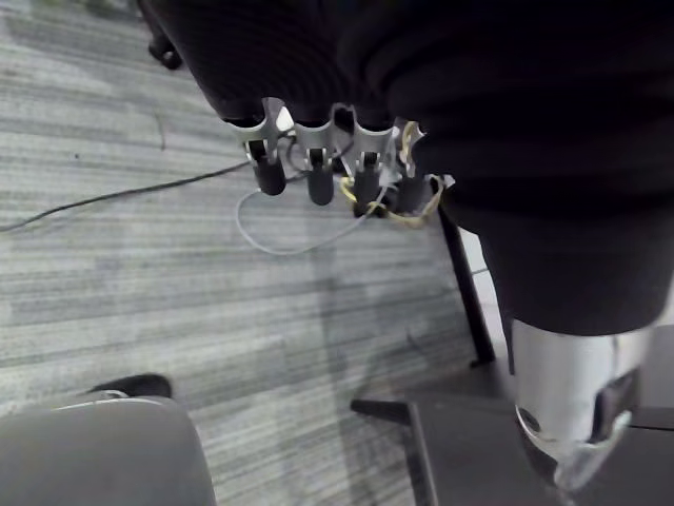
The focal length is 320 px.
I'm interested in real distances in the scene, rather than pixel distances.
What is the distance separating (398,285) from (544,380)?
0.78 m

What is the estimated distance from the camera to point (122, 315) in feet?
1.70

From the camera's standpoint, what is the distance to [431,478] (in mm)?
435

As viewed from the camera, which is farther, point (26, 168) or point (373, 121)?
point (26, 168)

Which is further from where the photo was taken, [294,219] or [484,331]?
[484,331]

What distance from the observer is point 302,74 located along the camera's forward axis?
0.237ft

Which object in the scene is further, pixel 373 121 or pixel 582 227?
pixel 373 121

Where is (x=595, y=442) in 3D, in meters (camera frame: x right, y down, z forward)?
(0.057, 0.041, 0.071)

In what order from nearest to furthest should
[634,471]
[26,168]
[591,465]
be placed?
[591,465]
[634,471]
[26,168]

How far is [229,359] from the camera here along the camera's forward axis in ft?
1.91

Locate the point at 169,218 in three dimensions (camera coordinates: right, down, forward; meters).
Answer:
(-0.339, -0.085, 0.599)

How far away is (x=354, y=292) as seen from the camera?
0.77 metres

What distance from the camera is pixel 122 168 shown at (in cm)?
58.3

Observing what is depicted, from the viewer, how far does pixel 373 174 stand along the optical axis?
16.8 cm

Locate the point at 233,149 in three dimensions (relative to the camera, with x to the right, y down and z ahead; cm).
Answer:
(-25.6, -25.9, 71.0)

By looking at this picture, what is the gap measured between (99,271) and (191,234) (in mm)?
158

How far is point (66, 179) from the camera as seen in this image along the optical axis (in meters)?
0.53

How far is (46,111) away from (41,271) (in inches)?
11.63

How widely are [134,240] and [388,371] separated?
0.59m

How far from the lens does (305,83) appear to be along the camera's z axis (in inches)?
2.98

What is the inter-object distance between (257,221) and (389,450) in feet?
1.91

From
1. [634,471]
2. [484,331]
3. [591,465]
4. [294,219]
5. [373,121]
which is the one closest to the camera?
[591,465]

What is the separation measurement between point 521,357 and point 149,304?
610 mm
